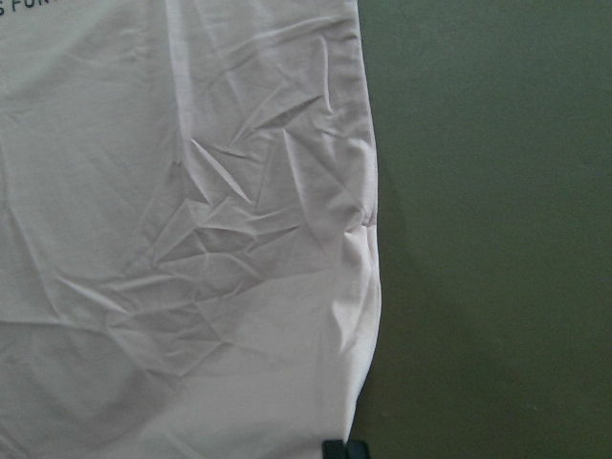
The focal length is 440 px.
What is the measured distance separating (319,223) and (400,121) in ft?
0.233

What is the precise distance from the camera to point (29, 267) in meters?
0.271

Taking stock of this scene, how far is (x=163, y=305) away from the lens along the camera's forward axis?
10.08 inches

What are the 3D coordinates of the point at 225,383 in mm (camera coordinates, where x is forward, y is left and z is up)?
(246, 46, -87)

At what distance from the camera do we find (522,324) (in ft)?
0.739

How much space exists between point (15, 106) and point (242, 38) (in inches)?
6.04

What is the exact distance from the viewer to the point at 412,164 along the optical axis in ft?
0.787

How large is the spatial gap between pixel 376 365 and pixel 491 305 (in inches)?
2.65

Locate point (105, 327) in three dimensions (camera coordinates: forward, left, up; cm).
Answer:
(26.0, 11.9, -5.9)

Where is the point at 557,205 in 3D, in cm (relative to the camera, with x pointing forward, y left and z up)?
(22.6, -12.8, 1.2)

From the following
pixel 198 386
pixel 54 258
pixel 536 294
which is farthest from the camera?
pixel 54 258

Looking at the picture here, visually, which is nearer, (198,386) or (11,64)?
(198,386)

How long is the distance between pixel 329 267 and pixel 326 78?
10.6cm

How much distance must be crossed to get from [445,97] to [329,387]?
0.532 feet

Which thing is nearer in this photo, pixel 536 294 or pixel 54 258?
pixel 536 294

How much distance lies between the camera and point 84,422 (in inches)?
10.19

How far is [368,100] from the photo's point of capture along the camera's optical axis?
246 millimetres

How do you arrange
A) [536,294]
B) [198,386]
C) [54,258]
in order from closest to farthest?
1. [536,294]
2. [198,386]
3. [54,258]

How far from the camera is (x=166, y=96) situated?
10.39 inches

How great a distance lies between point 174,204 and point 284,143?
7.3cm

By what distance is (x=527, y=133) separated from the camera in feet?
0.759

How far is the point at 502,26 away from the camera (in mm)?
237

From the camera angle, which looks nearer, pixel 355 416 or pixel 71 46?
pixel 355 416
